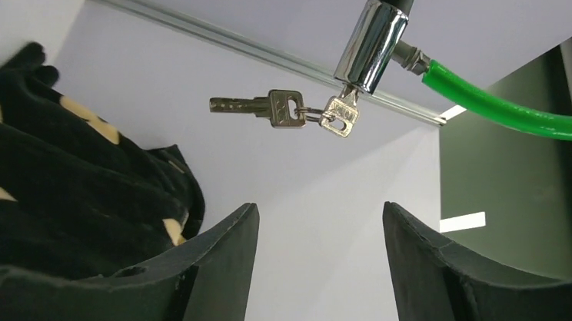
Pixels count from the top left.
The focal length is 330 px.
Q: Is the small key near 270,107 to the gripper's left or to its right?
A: left
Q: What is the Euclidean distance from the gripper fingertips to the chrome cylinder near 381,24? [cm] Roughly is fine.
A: 8
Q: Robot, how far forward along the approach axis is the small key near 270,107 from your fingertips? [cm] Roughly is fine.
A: 3
